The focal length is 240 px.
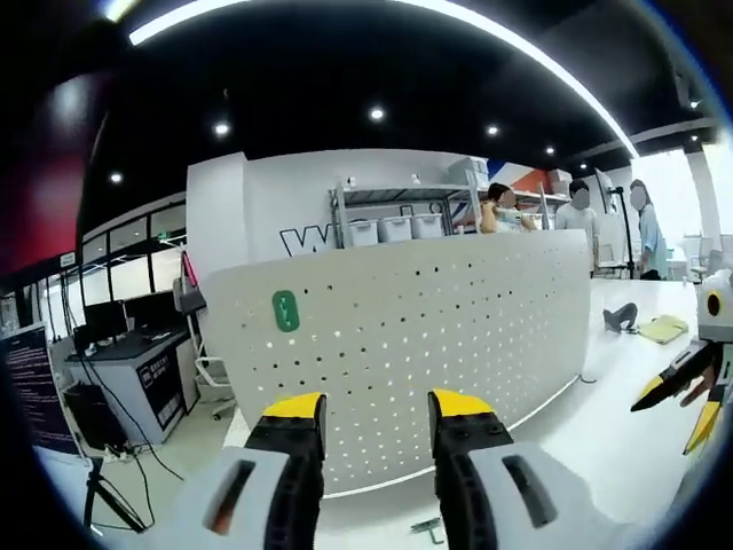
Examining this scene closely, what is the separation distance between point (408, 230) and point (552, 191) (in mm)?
3781

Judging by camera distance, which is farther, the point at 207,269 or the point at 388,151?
the point at 388,151

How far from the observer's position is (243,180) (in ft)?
7.031

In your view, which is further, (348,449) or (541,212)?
(541,212)

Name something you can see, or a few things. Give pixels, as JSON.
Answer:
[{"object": "desk", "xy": [131, 367]}]

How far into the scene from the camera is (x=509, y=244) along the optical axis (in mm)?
320

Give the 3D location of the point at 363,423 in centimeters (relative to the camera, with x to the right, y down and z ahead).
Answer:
(-1.2, 18.5, 27.5)

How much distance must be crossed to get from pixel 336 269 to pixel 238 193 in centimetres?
245.1

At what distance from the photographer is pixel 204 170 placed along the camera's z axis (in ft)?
6.494

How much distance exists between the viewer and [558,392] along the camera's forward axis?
0.395 m

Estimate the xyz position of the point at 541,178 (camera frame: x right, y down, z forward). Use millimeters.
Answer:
(3341, -2037, 3639)

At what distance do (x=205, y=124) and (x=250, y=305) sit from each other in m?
3.076

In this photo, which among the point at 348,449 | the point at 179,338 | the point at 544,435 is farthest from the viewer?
the point at 179,338

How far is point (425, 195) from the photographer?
105.19 inches

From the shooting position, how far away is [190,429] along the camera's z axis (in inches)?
51.17

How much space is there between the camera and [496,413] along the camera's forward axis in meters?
0.337

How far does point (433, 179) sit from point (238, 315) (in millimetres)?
3248

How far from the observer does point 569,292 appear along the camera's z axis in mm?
377
